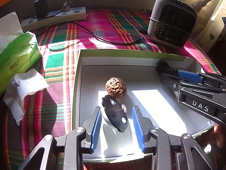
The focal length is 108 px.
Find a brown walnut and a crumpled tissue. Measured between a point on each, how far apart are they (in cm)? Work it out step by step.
Brown walnut: pixel (116, 89), depth ~ 13.4 cm
Crumpled tissue: pixel (25, 88), depth ~ 11.0 cm
Gap across the image ~ 12.7 cm
Depth gap = 13.4 - 11.0 = 2.4 cm
Distance = sqrt(gap across the image**2 + depth gap**2) = sqrt(12.7**2 + 2.4**2) = 12.9 cm
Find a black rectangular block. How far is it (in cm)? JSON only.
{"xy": [162, 67], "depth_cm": 17.9}
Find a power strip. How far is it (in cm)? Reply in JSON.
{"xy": [55, 16], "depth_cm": 24.8}
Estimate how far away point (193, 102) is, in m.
0.092
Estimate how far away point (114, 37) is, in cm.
24.4
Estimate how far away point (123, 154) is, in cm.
10.8
